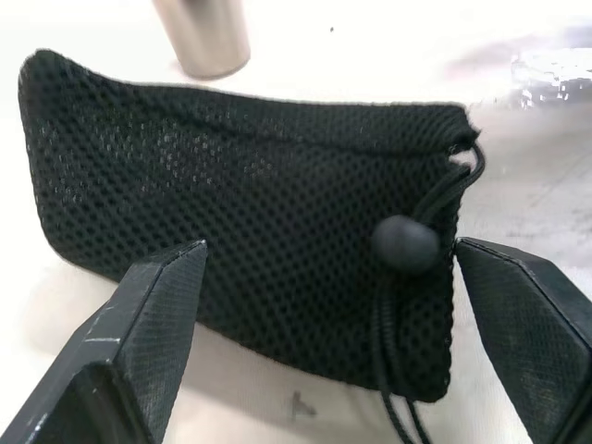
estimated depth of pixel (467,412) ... 88mm
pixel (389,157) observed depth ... 120mm
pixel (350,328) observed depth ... 96mm
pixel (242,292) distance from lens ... 105mm
